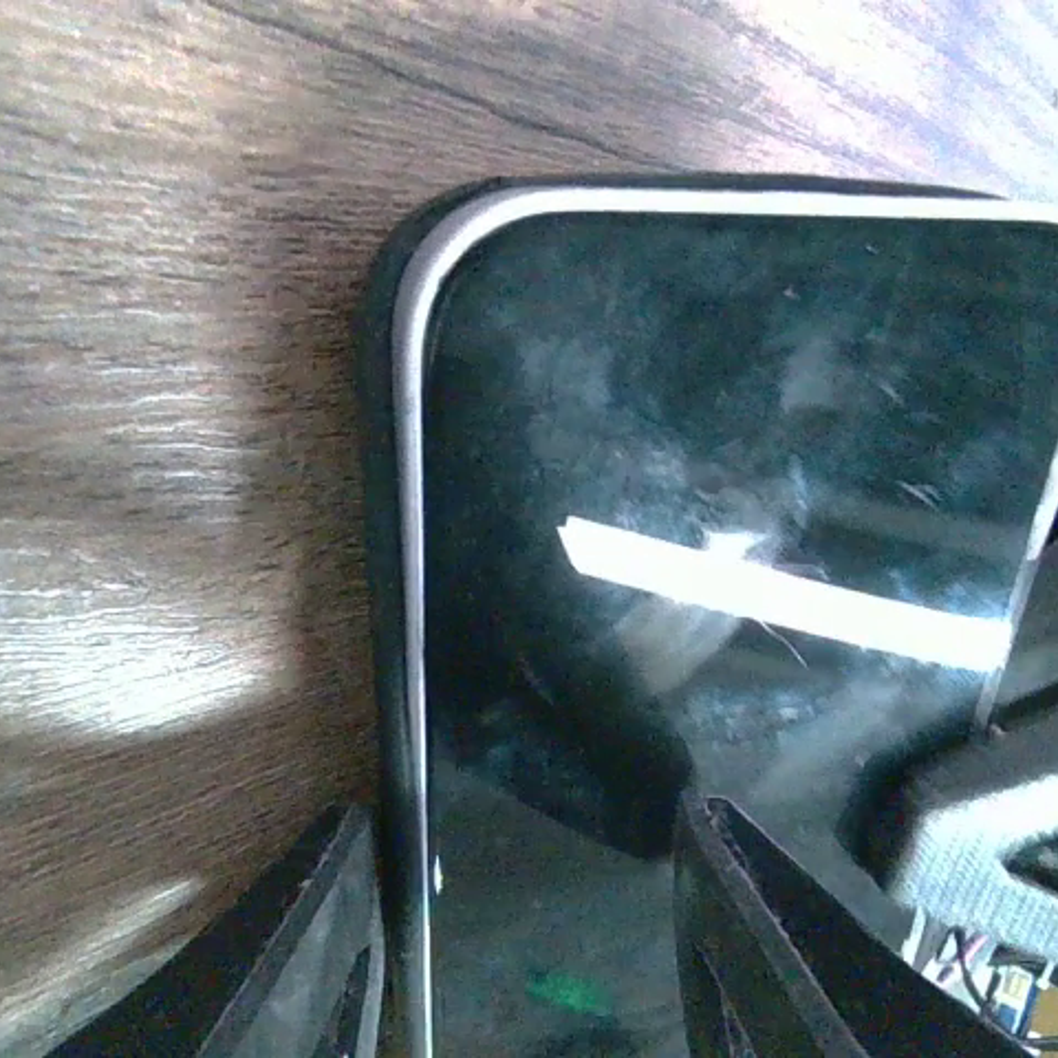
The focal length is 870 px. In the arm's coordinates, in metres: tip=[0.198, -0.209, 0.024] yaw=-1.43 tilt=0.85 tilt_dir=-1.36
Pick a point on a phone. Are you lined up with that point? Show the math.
Phone: at (715, 441)
Spot straight below the gripper: (530, 851)
Error right in the image ≈ 0.015 m
Error up in the image ≈ 0.045 m
Image right, in the arm's axes = (cos(yaw), sin(yaw)) = (cos(-1.43), sin(-1.43)) = (0.140, -0.990)
Image up, in the arm's axes = (-sin(yaw), cos(yaw)) = (0.990, 0.140)
Move = error right · image right + error up · image up = 0.015 · (0.140, -0.990) + 0.045 · (0.990, 0.140) = (0.047, -0.009) m
New position = tip + move = (0.198, -0.209) + (0.047, -0.009) = (0.245, -0.218) m
Length of the move = √(0.047² + (-0.009)²) = 0.048 m
Lined up (within 0.02 m)? 0.048 ≥ 0.02, so no
